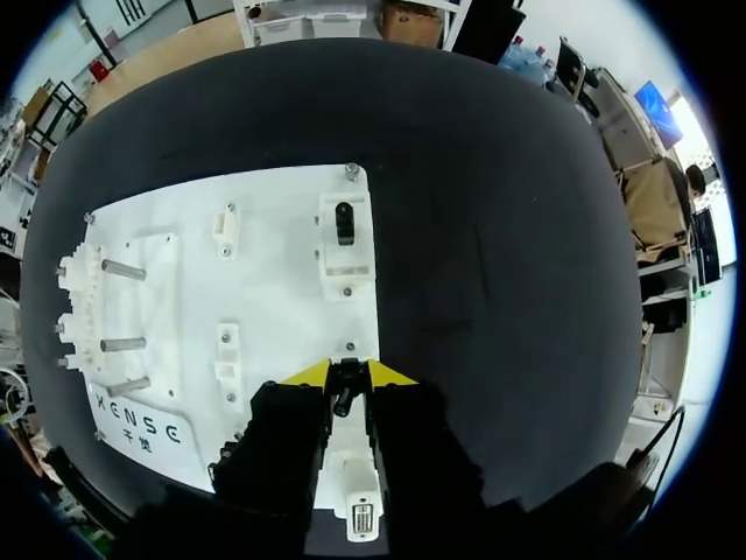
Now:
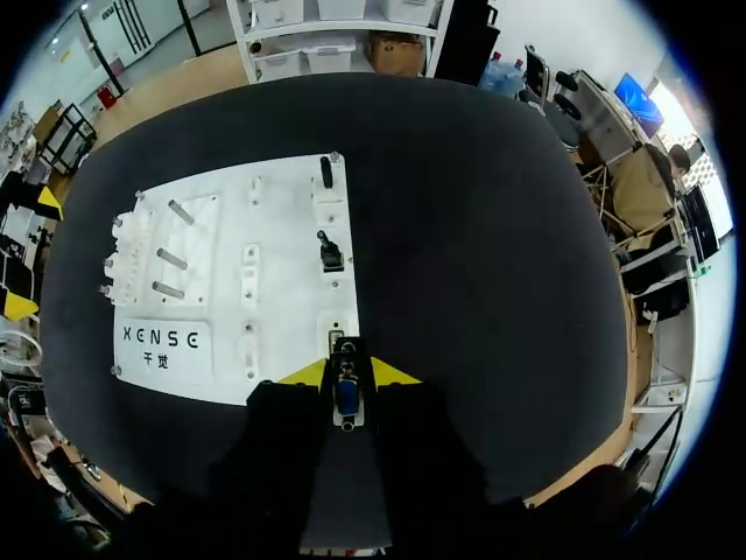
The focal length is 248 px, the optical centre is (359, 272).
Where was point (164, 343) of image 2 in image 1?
[142, 427]
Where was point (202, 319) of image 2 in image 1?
[178, 412]
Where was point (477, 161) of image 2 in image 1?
[540, 190]
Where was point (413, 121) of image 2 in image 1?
[462, 119]
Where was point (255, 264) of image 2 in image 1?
[235, 356]
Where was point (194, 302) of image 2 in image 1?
[164, 394]
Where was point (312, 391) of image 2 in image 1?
on the gripper
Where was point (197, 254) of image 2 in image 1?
[157, 327]
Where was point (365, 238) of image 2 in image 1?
[397, 321]
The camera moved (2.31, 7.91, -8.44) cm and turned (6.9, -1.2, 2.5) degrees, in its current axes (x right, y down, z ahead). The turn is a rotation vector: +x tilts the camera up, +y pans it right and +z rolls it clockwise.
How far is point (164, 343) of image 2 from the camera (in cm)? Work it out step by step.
In image 1: (142, 427)
Lens distortion: too large to triangulate
Depth by eye ≈ 18.3 cm
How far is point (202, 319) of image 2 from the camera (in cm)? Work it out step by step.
In image 1: (178, 412)
Lens distortion: too large to triangulate
Depth by eye ≈ 19.5 cm
